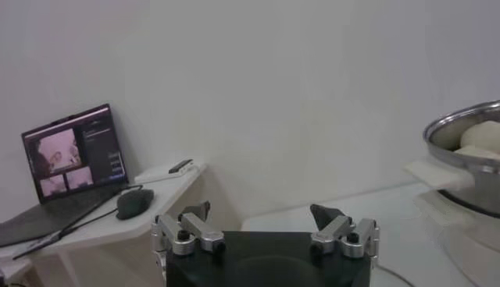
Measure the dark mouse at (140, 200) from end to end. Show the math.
Physical span ≈ 7.4 cm
Opposite edges: (118, 209), (153, 195)
Apparent span = √((153 − 118)² + (209 − 195)²) = 38 px
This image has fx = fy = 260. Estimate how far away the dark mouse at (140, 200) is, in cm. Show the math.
Distance = focal length × physical span / apparent span = 260 × 7.4 / 38 = 50.6 cm
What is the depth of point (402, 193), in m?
0.648
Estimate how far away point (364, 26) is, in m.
0.618
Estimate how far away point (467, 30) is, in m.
0.584
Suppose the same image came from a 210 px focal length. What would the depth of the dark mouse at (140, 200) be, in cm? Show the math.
Distance = focal length × physical span / apparent span = 210 × 7.4 / 38 = 40.9 cm
